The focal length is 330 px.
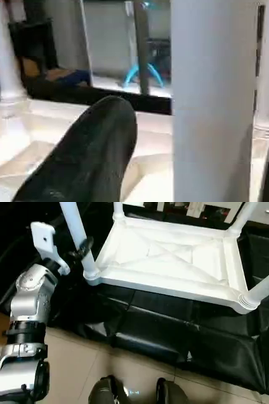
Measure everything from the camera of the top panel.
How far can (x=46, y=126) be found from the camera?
0.553m

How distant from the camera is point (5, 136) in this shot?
537mm

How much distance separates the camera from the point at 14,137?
1.752 ft

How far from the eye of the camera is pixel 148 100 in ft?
2.030

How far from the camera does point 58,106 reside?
609 millimetres

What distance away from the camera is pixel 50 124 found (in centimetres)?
55.6

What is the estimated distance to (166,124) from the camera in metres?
0.500
